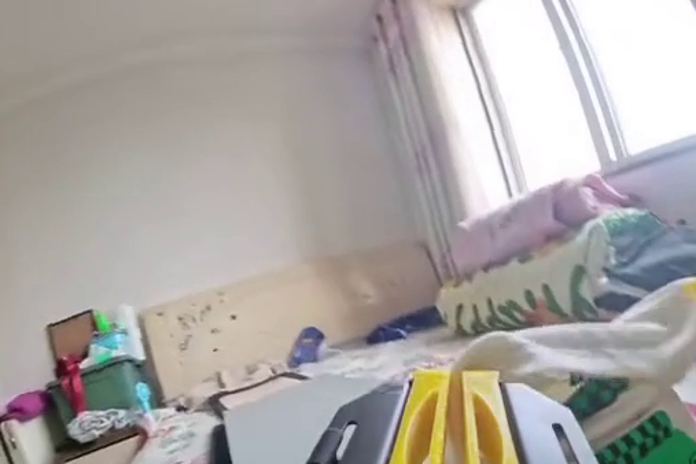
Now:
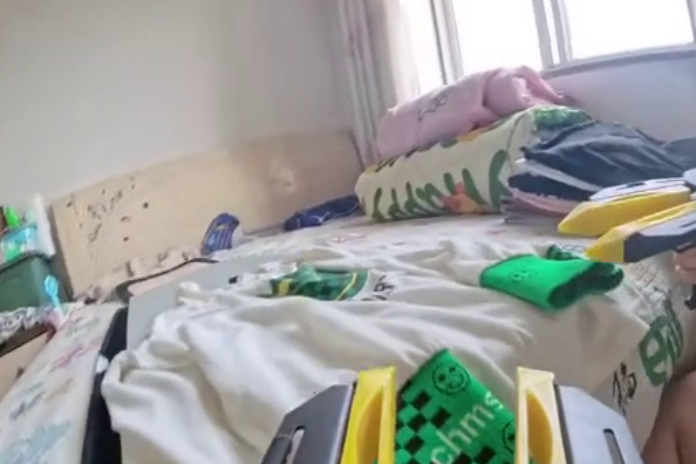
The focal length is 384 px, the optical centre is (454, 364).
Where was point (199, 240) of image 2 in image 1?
[287, 354]
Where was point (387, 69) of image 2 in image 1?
[454, 184]
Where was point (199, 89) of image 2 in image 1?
[279, 209]
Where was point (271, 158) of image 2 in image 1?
[351, 273]
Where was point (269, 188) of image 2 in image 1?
[351, 301]
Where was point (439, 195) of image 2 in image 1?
[521, 310]
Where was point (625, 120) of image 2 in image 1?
[692, 218]
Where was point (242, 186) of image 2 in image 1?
[325, 299]
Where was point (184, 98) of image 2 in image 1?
[265, 217]
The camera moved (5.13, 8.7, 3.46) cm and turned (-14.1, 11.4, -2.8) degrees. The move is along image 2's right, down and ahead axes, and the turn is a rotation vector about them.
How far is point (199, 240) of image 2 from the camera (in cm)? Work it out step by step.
Same point in image 1: (287, 354)
Lens distortion: too large to triangulate
Depth by eye ≈ 226.3 cm
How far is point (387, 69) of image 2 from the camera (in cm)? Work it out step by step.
Same point in image 1: (454, 184)
Lens distortion: too large to triangulate
Depth by eye ≈ 206.8 cm
